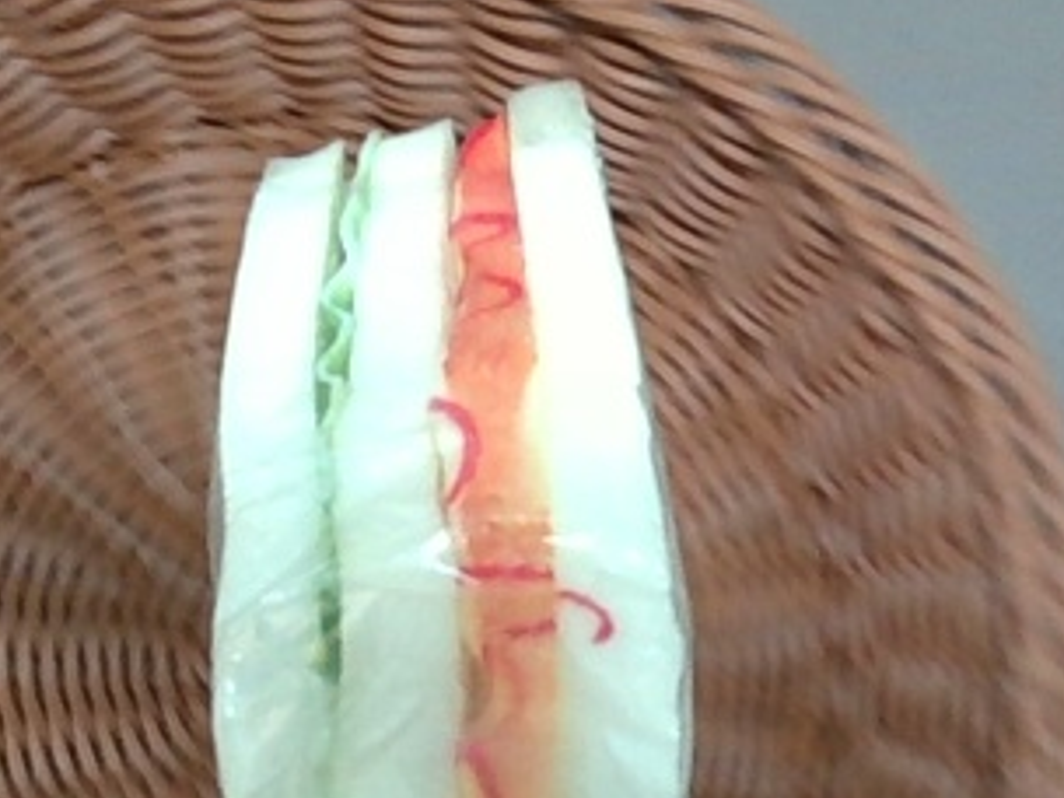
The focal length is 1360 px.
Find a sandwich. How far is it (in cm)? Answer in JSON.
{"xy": [453, 680], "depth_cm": 13.4}
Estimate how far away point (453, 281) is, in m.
0.166
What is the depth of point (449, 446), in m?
0.149
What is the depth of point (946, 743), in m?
0.261
